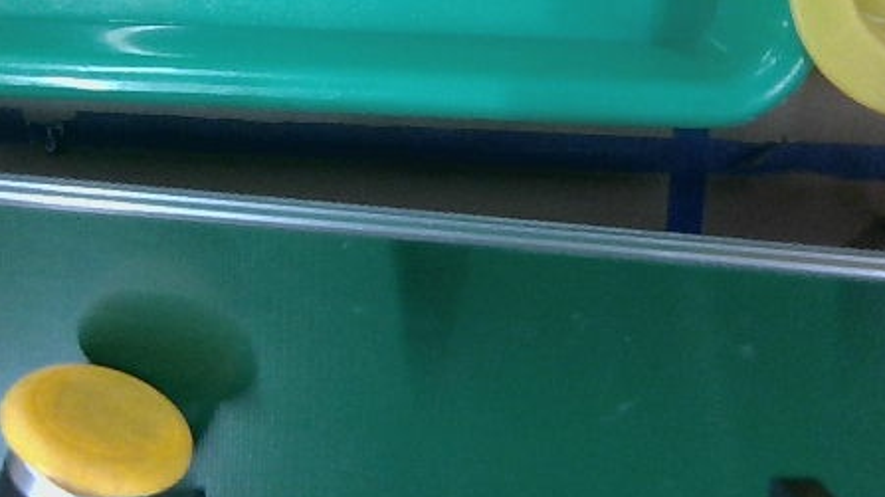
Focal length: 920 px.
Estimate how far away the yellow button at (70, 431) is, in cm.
18.7
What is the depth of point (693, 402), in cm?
19.4
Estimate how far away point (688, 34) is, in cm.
24.9
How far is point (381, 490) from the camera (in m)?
0.201
